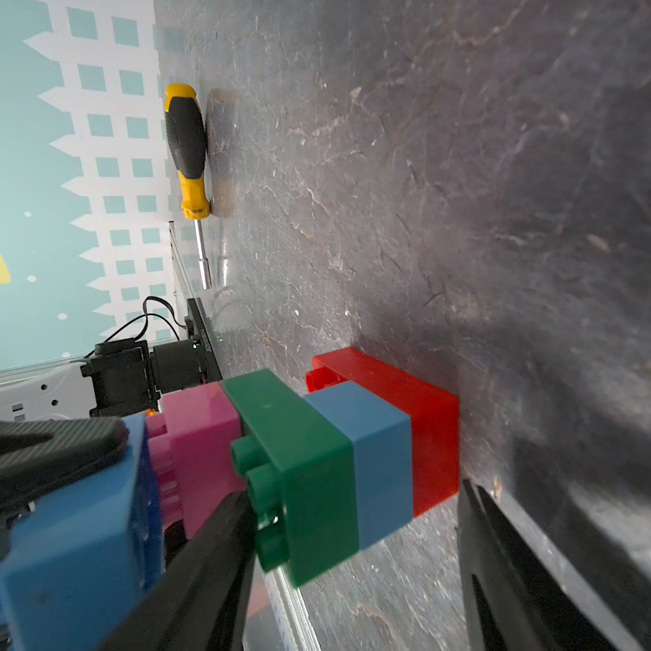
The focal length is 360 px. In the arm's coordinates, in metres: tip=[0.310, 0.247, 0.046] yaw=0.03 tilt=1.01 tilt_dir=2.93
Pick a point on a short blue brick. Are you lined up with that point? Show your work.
Short blue brick: at (377, 426)
Spot straight below the gripper: (352, 522)
Offset right in the image ≈ -0.004 m
Offset up in the image ≈ 0.021 m
Image right, in the arm's axes = (cos(yaw), sin(yaw)) = (cos(0.03), sin(0.03)) = (1.000, 0.030)
Image up, in the arm's axes = (-sin(yaw), cos(yaw)) = (-0.030, 1.000)
Move = offset right · image right + offset up · image up = -0.004 · (1.000, 0.030) + 0.021 · (-0.030, 1.000) = (-0.005, 0.021) m
Target = tip + move = (0.310, 0.247) + (-0.005, 0.021) = (0.305, 0.268) m
Length of the move = √((-0.005)² + 0.021²) = 0.022 m
Lined up (within 0.02 m)? 0.022 ≥ 0.02, so no
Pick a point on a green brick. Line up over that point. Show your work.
Green brick: at (291, 453)
Spot straight below the gripper: (352, 522)
Offset right in the image ≈ -0.008 m
Offset up in the image ≈ 0.019 m
Image right, in the arm's axes = (cos(yaw), sin(yaw)) = (cos(0.03), sin(0.03)) = (1.000, 0.030)
Image up, in the arm's axes = (-sin(yaw), cos(yaw)) = (-0.030, 1.000)
Move = offset right · image right + offset up · image up = -0.008 · (1.000, 0.030) + 0.019 · (-0.030, 1.000) = (-0.009, 0.019) m
Target = tip + move = (0.310, 0.247) + (-0.009, 0.019) = (0.301, 0.266) m
Length of the move = √((-0.009)² + 0.019²) = 0.021 m
Lined up before moving (within 0.02 m)? 0.021 ≥ 0.02, so no
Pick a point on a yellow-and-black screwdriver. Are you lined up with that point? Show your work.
Yellow-and-black screwdriver: at (186, 132)
Spot straight below the gripper: (352, 522)
Offset right in the image ≈ -0.300 m
Offset up in the image ≈ 0.135 m
Image right, in the arm's axes = (cos(yaw), sin(yaw)) = (cos(0.03), sin(0.03)) = (1.000, 0.030)
Image up, in the arm's axes = (-sin(yaw), cos(yaw)) = (-0.030, 1.000)
Move = offset right · image right + offset up · image up = -0.300 · (1.000, 0.030) + 0.135 · (-0.030, 1.000) = (-0.304, 0.126) m
Target = tip + move = (0.310, 0.247) + (-0.304, 0.126) = (0.006, 0.373) m
Length of the move = √((-0.304)² + 0.126²) = 0.329 m
Lined up (within 0.02 m)? 0.329 ≥ 0.02, so no
